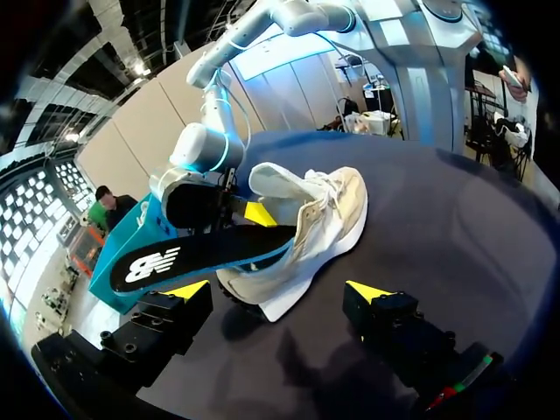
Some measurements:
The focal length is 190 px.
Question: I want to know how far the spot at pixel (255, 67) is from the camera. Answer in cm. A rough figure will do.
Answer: about 150 cm

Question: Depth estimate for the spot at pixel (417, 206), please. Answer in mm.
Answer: about 250 mm

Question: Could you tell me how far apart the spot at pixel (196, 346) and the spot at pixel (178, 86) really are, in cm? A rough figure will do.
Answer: about 238 cm

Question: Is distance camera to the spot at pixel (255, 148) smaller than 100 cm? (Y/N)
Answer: Y

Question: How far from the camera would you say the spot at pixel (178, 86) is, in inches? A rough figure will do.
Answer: about 60 in

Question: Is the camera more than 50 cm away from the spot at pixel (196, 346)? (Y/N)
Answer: N

